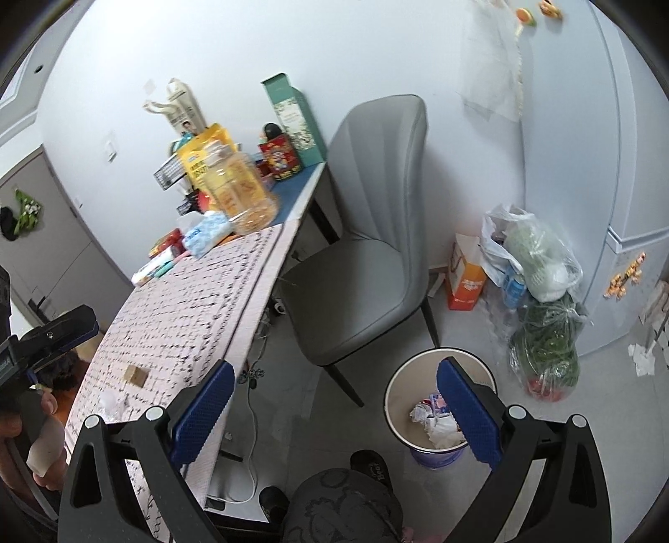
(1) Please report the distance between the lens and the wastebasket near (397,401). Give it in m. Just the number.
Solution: 0.557
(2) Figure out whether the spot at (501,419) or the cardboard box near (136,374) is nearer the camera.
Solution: spot at (501,419)
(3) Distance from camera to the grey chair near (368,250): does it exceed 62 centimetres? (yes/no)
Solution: yes
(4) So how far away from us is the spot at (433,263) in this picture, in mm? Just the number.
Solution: 1125
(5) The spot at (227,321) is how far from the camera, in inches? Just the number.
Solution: 13.9
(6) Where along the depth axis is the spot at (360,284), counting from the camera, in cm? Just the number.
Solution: 74.6
